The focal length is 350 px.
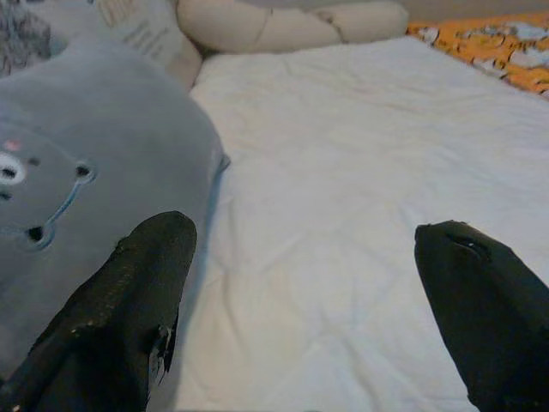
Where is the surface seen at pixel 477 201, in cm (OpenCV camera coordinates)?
(26.0, -0.8, 45.4)

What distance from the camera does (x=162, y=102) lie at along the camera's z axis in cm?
38.7

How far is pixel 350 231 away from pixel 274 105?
0.440m

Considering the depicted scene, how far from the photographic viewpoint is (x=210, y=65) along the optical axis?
1.046 meters

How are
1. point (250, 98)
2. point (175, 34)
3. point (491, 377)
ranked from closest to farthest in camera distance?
point (491, 377) < point (250, 98) < point (175, 34)

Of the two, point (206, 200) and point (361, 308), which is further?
point (206, 200)

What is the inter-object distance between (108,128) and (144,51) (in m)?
0.526

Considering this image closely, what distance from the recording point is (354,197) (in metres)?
0.475

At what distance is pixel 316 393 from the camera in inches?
11.22

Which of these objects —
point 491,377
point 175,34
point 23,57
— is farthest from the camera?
point 175,34

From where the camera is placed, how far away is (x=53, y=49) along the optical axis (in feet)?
1.439

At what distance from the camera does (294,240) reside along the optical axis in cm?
41.6

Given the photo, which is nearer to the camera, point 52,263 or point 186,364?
point 52,263

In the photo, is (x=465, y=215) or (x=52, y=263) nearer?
(x=52, y=263)

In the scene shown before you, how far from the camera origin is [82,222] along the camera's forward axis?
0.239 meters

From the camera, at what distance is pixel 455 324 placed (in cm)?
8.1

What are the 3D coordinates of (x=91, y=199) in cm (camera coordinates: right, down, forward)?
(-13.3, -0.6, 25.1)

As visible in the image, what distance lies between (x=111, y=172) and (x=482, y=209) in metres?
0.422

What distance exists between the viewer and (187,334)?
327 mm

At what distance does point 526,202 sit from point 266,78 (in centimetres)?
66.4

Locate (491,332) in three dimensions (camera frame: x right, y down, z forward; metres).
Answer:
(0.042, 0.025, 0.069)

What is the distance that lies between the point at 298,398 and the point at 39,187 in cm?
24.4

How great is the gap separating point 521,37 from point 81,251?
4.037 feet
